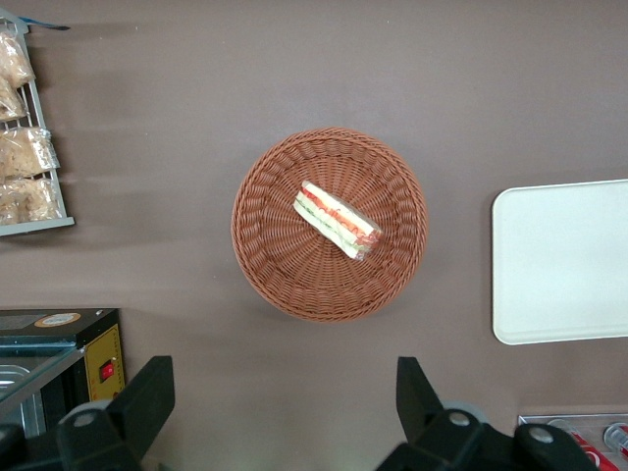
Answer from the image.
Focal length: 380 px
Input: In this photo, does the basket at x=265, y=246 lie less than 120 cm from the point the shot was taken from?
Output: yes
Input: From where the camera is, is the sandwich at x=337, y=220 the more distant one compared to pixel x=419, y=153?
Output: no
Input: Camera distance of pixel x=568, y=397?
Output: 67.1 cm
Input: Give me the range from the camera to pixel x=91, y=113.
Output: 60.6 cm
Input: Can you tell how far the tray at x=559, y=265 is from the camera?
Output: 63.1 cm
